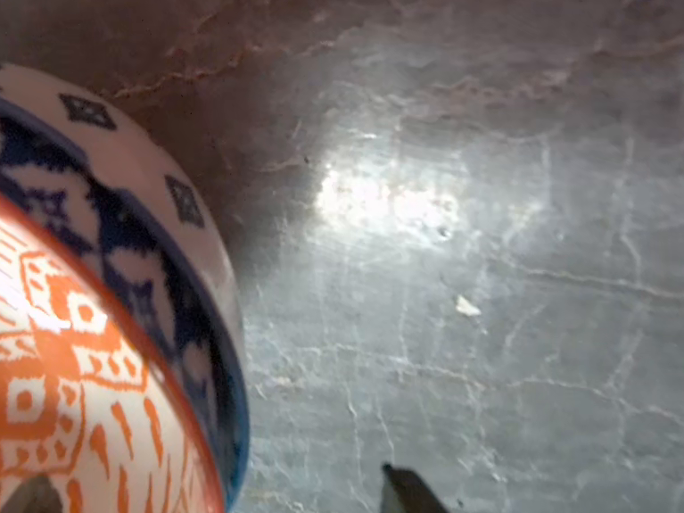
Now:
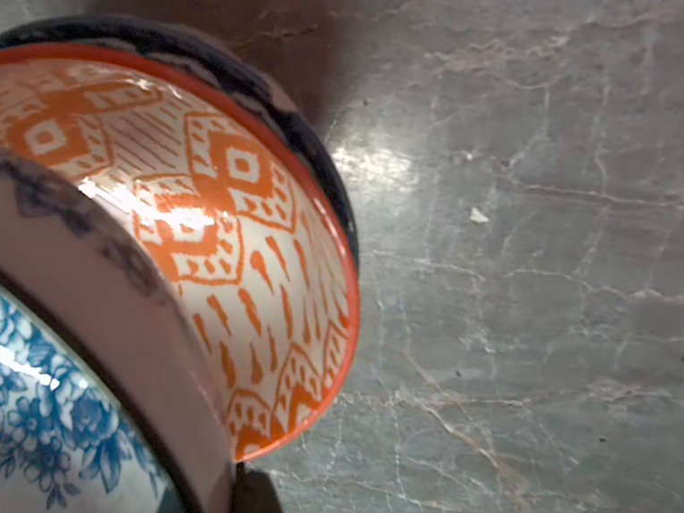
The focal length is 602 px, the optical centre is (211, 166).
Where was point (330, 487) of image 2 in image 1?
out of view
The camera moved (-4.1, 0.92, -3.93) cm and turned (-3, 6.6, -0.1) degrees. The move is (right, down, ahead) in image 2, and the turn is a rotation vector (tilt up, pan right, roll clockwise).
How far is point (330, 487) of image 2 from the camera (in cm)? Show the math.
Match in image 1: out of view, so can't triangulate
Depth ≈ 26.8 cm
